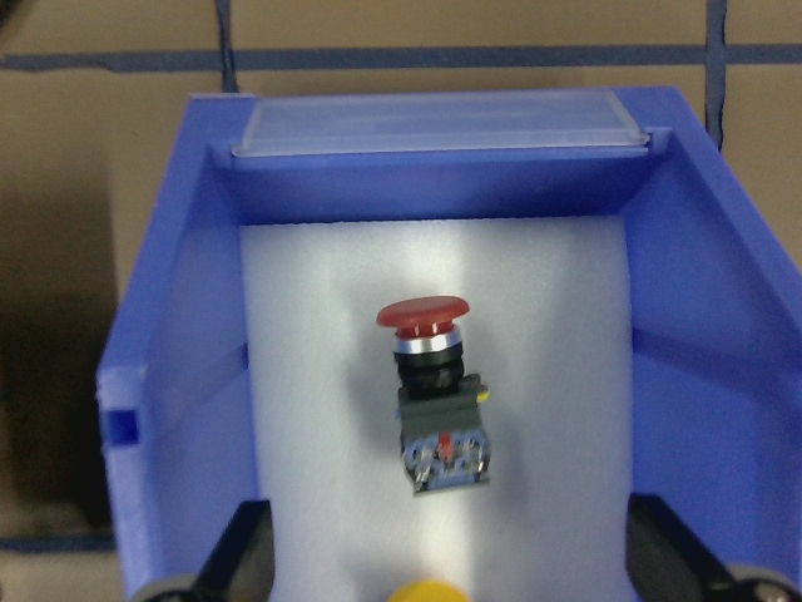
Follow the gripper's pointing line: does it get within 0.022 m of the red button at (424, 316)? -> Nope
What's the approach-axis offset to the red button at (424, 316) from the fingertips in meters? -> About 0.079 m
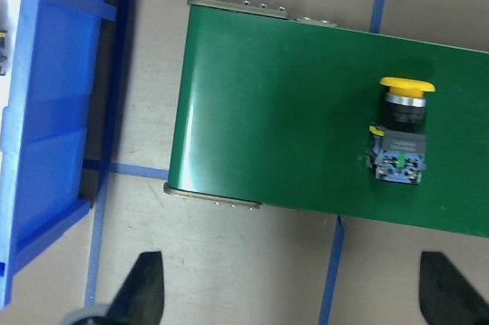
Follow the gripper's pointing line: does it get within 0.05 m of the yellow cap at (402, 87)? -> Nope
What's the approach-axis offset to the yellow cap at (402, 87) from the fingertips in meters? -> About 0.168 m
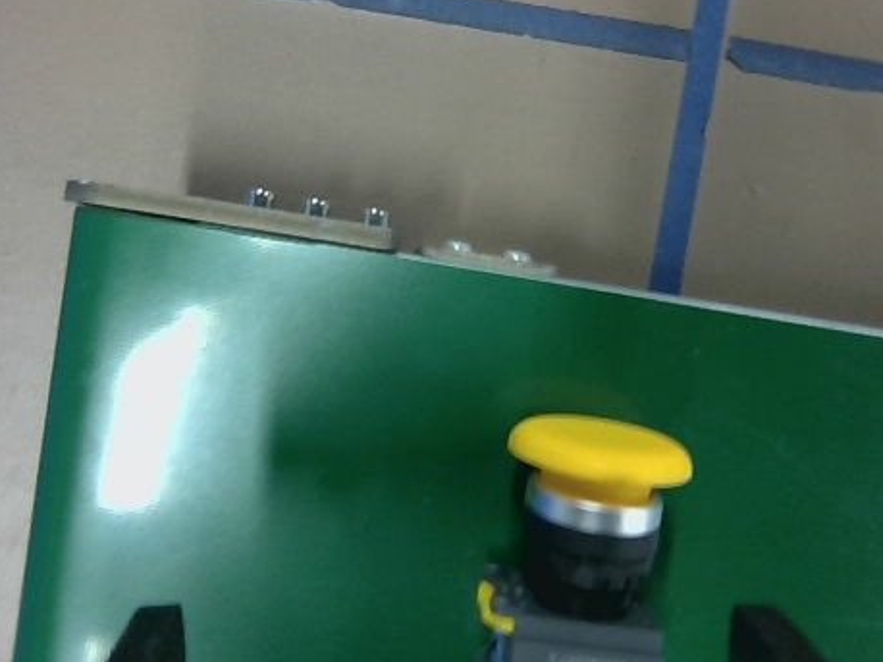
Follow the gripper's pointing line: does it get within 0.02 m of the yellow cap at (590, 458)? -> Nope
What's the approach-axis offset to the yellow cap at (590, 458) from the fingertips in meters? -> About 0.052 m
